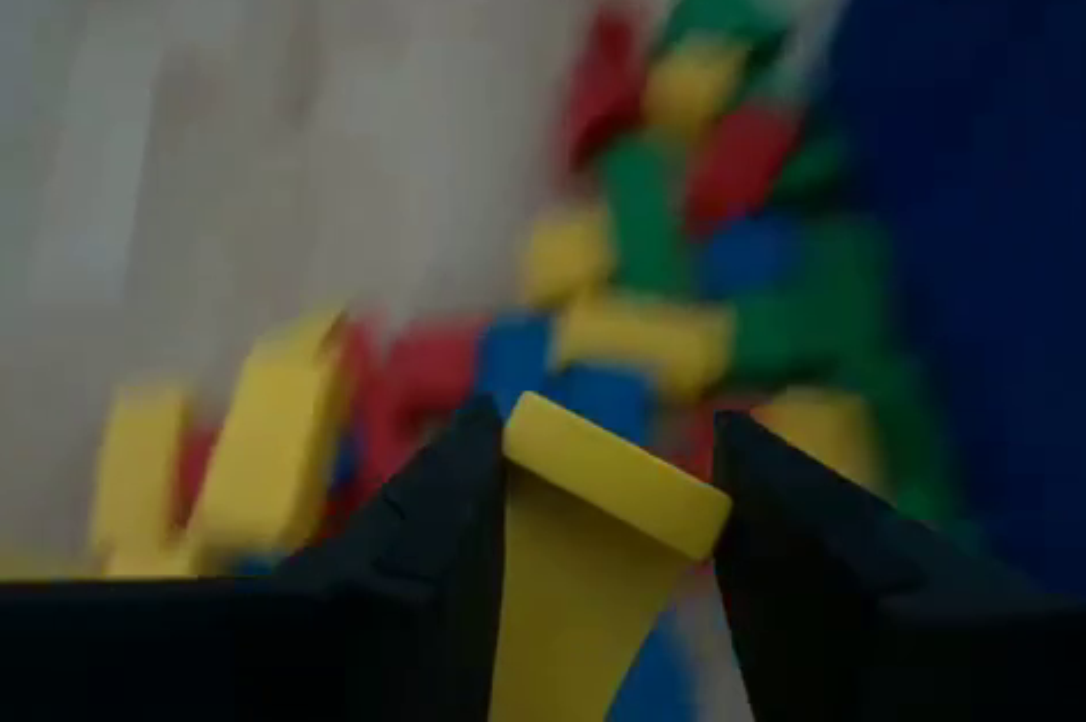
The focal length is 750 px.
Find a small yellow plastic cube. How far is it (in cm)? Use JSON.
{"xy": [696, 74], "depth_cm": 34.2}
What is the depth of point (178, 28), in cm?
40.6
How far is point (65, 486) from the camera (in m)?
0.287
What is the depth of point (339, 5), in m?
0.414
